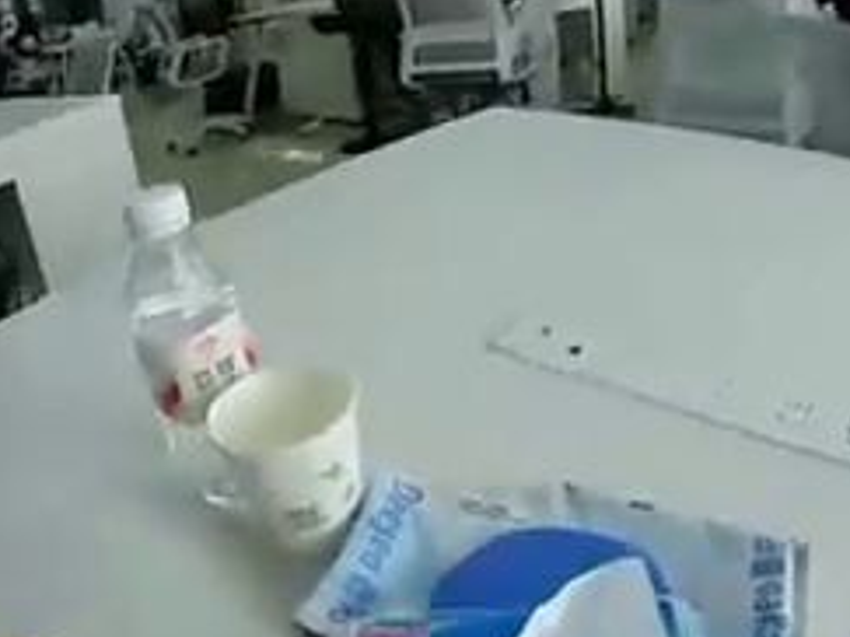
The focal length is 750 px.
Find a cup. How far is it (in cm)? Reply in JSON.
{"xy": [292, 449], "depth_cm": 32.6}
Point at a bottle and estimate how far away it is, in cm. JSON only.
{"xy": [183, 309], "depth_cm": 35.8}
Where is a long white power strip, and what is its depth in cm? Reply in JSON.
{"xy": [837, 432], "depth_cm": 40.3}
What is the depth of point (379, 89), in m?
3.33
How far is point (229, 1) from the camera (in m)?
4.95
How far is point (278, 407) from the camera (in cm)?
37.5
